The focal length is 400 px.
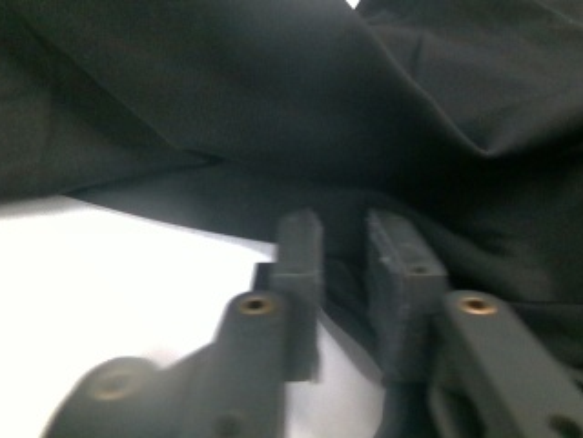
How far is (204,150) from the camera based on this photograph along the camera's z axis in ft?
0.41

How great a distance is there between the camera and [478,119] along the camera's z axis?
13.3 centimetres

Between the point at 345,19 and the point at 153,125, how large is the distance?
6.7cm

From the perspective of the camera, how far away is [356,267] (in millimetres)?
107

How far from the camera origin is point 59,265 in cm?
12.7

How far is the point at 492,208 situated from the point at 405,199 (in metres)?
0.03

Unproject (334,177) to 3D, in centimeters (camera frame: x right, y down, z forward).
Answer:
(1.3, -1.3, 12.1)

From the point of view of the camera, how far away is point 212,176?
0.12 metres

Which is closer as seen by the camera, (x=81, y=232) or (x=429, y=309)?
(x=429, y=309)

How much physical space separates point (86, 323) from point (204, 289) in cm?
3.7

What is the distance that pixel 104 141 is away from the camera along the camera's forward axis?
0.13 metres

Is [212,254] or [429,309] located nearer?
[429,309]

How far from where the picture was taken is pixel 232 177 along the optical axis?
0.12 meters

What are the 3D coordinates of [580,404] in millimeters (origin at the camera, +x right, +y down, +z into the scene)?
(36, 23, 48)

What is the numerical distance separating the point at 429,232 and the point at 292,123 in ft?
0.17

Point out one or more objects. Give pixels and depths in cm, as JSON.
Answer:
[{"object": "black cloth", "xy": [469, 119], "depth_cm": 13.4}]

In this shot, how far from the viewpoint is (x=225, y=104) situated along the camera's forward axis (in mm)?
121
